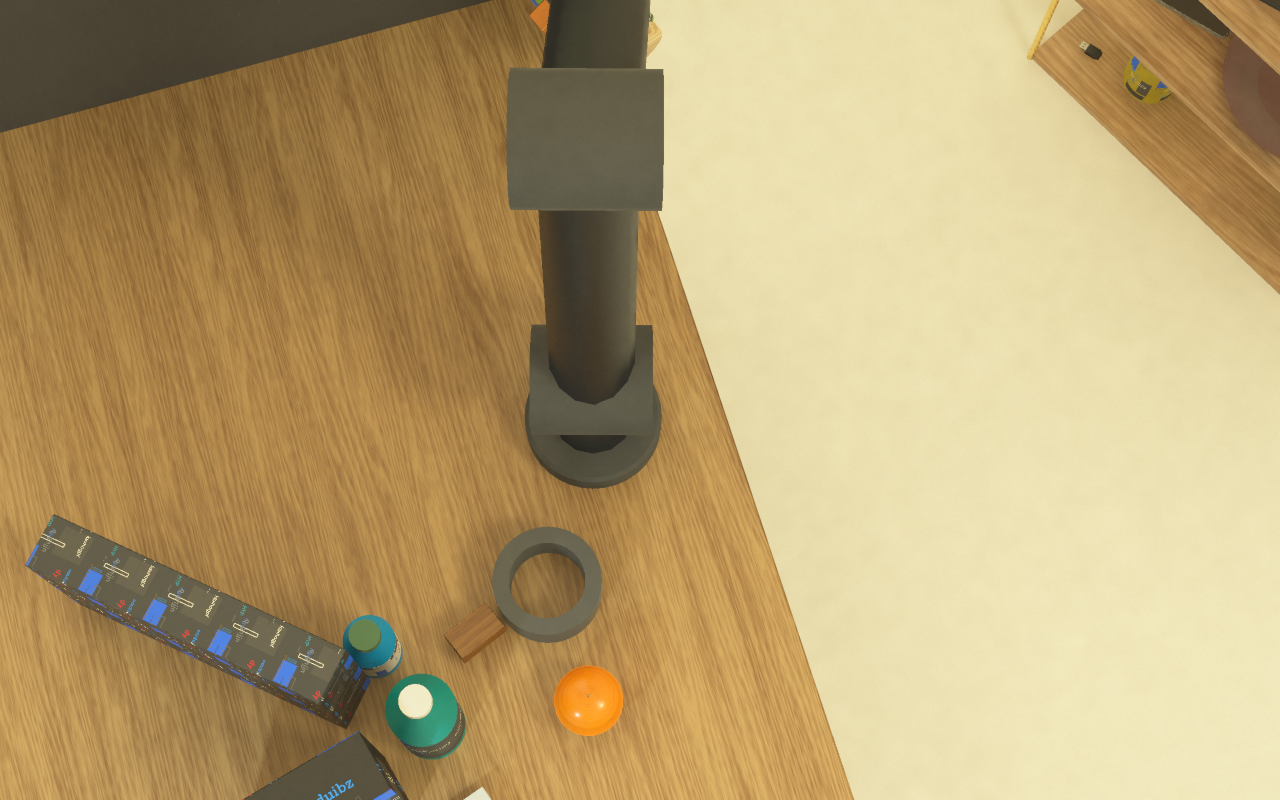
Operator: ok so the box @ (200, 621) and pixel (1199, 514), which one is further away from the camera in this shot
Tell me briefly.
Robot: Comparing the box @ (200, 621) with pixel (1199, 514), the object at greater depth is pixel (1199, 514).
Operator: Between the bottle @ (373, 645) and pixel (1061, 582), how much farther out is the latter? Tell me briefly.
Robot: Pixel (1061, 582) is more remote from the camera than the bottle @ (373, 645) by 0.98 m.
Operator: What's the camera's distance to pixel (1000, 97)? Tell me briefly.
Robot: Measured from the camera, pixel (1000, 97) is 3.07 m away.
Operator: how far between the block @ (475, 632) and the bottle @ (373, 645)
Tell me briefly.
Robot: The direct distance between the block @ (475, 632) and the bottle @ (373, 645) works out to 0.12 m.
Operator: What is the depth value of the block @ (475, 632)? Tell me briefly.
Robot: Seen from the camera, the block @ (475, 632) lies at a depth of 1.95 m.
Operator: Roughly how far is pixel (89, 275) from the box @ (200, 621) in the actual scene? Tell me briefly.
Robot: Taking depth into account, pixel (89, 275) and the box @ (200, 621) are 0.48 m apart.
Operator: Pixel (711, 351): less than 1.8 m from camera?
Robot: no
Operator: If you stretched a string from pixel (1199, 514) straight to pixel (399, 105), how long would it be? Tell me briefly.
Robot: Measured point to point, pixel (1199, 514) and pixel (399, 105) are 1.40 m apart.
